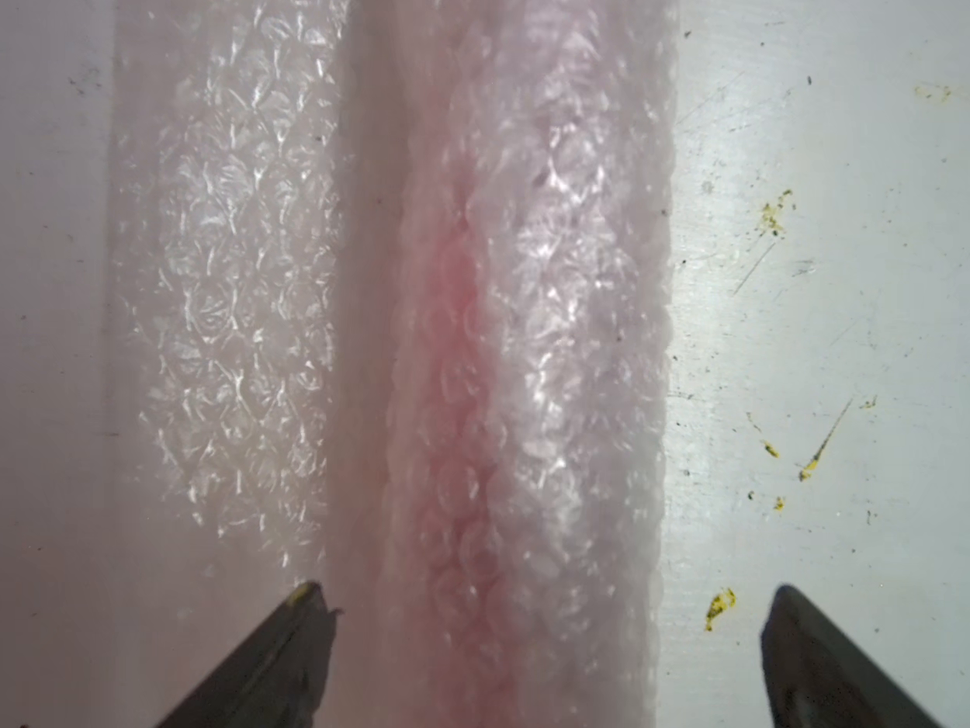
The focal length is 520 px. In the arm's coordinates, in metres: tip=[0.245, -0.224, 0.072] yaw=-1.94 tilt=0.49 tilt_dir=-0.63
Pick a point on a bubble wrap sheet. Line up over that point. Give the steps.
Bubble wrap sheet: pixel (363, 80)
Where the gripper would land: (511, 501)
Offset right in the picture ~ -0.041 m
Offset up in the picture ~ 0.114 m
Picture right, in the arm's axes = (cos(yaw), sin(yaw)) = (cos(-1.94), sin(-1.94)) = (-0.361, -0.933)
Picture up, in the arm's axes = (-sin(yaw), cos(yaw)) = (0.933, -0.361)
Move = offset right * picture right + offset up * picture up = -0.041 * (-0.361, -0.933) + 0.114 * (0.933, -0.361) = (0.121, -0.003) m
Target = tip + move = (0.245, -0.224) + (0.121, -0.003) = (0.366, -0.227) m
Distance to move = sqrt(0.121**2 + (-0.003)**2) = 0.121 m
Lined up before moving (within 0.02 m)? 0.121 >= 0.02, so no
